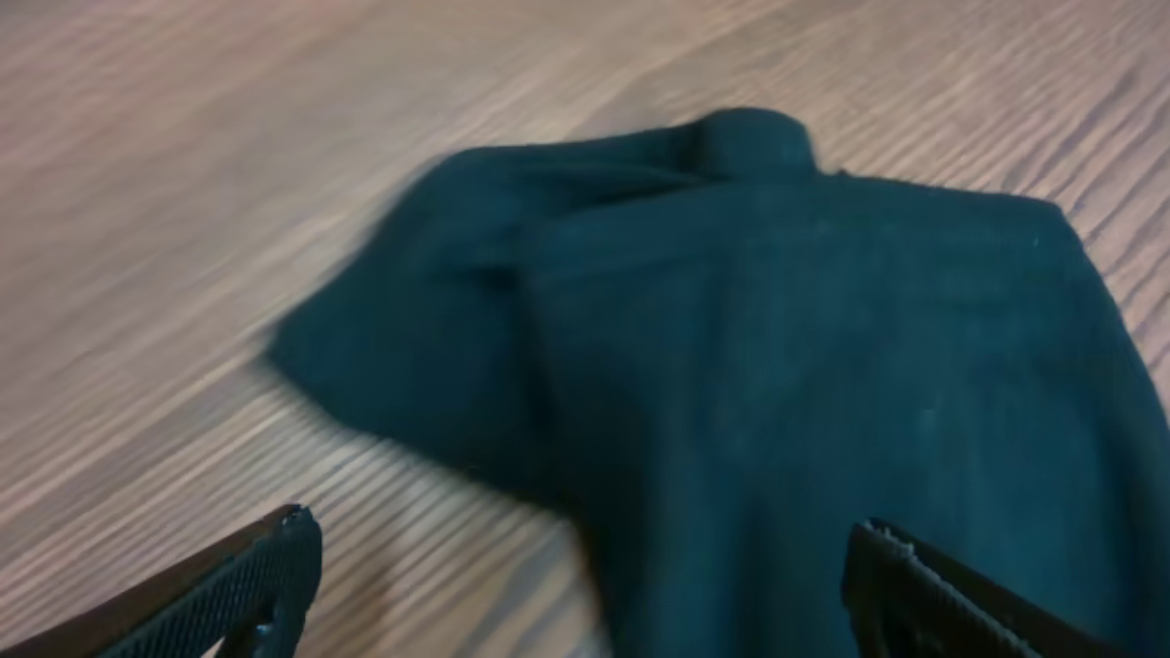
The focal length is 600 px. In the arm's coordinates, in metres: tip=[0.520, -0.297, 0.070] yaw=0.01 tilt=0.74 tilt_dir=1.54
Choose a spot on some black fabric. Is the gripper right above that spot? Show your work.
Black fabric: at (741, 350)
Spot straight below the gripper: (572, 525)
Offset right in the image ≈ 0.040 m
Offset up in the image ≈ 0.043 m
Image right, in the arm's axes = (cos(yaw), sin(yaw)) = (cos(0.01), sin(0.01)) = (1.000, 0.010)
Image up, in the arm's axes = (-sin(yaw), cos(yaw)) = (-0.010, 1.000)
Move = offset right · image right + offset up · image up = 0.040 · (1.000, 0.010) + 0.043 · (-0.010, 1.000) = (0.040, 0.043) m
New position = tip + move = (0.520, -0.297) + (0.040, 0.043) = (0.560, -0.254) m
Distance to move = √(0.040² + 0.043²) = 0.059 m
Lined up (within 0.02 m)? 0.059 ≥ 0.02, so no
